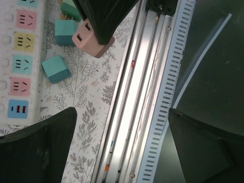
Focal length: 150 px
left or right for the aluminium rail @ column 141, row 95 Right
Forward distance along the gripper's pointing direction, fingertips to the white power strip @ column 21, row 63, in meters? 0.135m
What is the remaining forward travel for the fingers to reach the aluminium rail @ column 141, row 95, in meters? 0.135m
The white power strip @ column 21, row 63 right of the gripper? No
